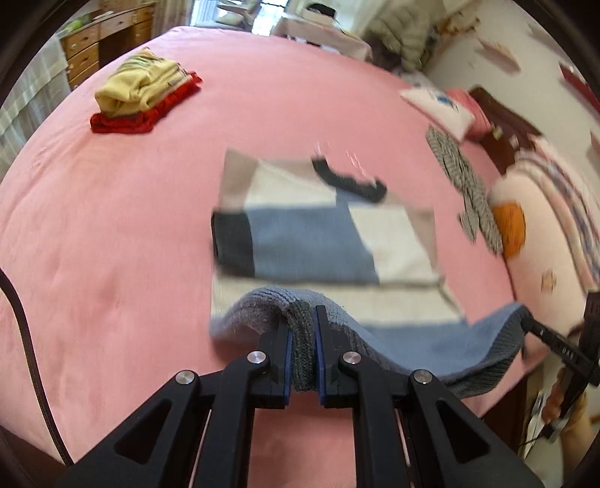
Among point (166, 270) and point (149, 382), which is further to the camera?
point (166, 270)

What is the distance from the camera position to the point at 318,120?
0.493 metres

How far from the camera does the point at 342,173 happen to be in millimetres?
429

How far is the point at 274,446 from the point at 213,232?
0.262 m

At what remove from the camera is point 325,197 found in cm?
35.9

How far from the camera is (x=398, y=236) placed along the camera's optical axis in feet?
1.204

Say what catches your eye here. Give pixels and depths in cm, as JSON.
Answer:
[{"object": "sweater", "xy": [323, 240], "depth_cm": 30.5}]

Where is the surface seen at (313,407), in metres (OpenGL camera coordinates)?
(0.018, -0.182, -0.236)

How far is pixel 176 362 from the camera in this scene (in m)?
0.206

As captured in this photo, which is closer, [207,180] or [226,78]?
[207,180]

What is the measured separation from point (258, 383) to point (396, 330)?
0.941 ft

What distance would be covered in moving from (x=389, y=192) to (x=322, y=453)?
477mm

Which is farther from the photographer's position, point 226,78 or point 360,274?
point 226,78

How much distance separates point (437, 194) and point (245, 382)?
0.677 meters

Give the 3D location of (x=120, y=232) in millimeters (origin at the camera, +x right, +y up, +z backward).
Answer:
(-237, 31, -241)

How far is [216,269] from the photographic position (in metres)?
0.259

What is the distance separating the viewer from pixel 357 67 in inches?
36.12

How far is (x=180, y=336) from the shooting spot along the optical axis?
0.220 meters
